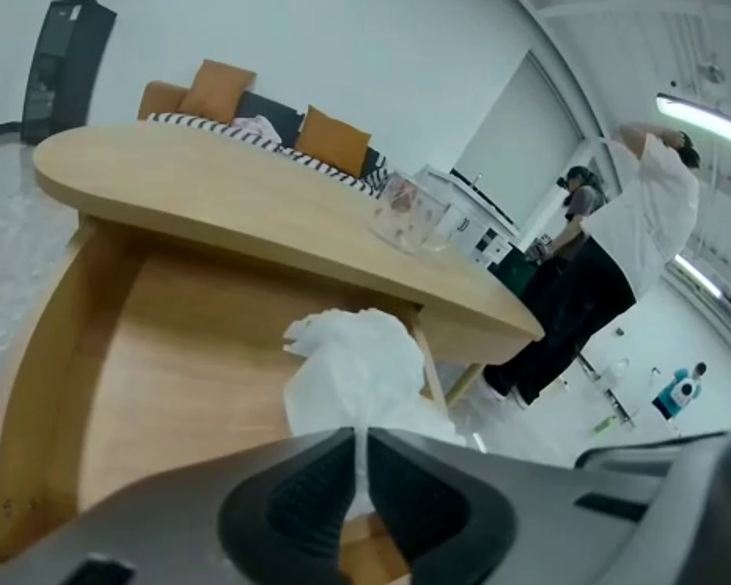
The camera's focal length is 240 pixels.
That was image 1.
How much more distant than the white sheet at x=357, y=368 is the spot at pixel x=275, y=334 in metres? 0.12
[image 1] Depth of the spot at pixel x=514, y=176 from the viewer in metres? 2.47
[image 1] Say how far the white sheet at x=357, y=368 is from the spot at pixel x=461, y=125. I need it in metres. 2.53
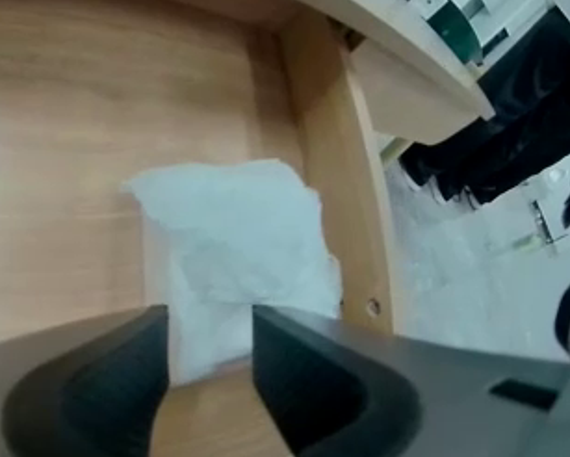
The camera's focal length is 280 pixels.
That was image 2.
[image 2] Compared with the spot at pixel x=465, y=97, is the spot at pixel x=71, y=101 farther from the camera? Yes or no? no
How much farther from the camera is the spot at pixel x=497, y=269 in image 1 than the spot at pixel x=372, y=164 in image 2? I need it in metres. 2.48
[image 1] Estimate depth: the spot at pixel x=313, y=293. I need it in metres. 0.30
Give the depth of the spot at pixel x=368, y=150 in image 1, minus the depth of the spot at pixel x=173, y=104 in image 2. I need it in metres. 1.63
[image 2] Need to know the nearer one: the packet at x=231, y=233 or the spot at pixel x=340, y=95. packet at x=231, y=233
